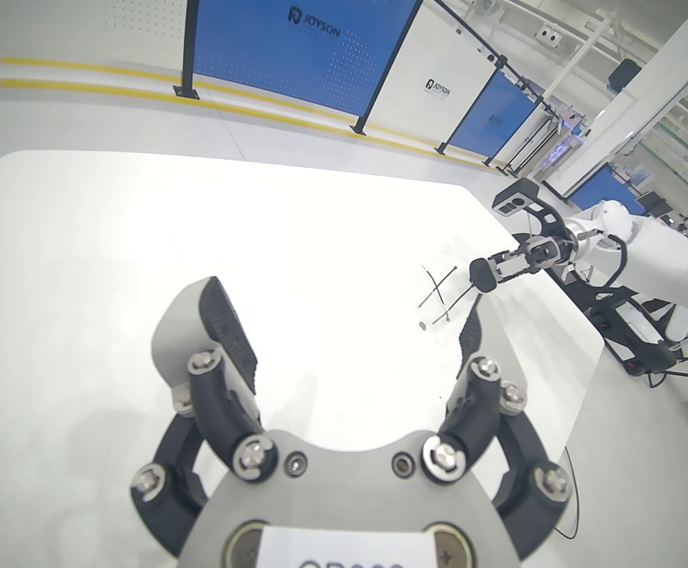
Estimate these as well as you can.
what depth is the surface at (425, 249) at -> About 49.0 centimeters.
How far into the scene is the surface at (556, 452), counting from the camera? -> About 32.1 centimeters.
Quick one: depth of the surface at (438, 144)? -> About 319.4 centimeters.
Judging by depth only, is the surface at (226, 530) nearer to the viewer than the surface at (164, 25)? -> Yes.
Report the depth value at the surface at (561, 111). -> About 377.7 centimeters.
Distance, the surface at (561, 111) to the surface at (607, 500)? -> About 510.7 centimeters.
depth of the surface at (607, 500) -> About 108.9 centimeters.
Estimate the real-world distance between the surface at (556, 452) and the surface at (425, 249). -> About 36.2 centimeters.
